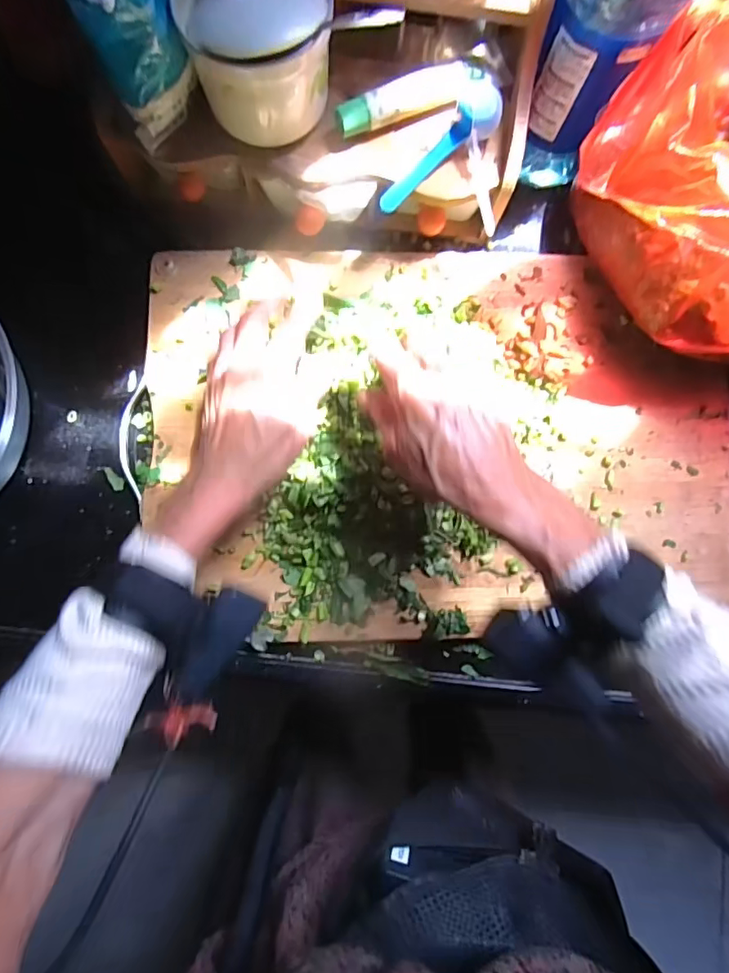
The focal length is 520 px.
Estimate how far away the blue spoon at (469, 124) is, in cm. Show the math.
Edges: (491, 78), (386, 214)
True size across the line of sight ~ 13.1 cm
Size in pixels = sqrt((491 - 386)**2 + (214 - 78)**2) = 172 px
Depth = focal length * true size / size in pixels = 520 * 13.1 / 172 = 39.6 cm
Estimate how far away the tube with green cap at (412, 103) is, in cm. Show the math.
Edges: (337, 123), (485, 71)
True size across the line of sight ~ 11.8 cm
Size in pixels = sqrt((485 - 337)**2 + (123 - 71)**2) = 157 px
Depth = focal length * true size / size in pixels = 520 * 11.8 / 157 = 39.1 cm
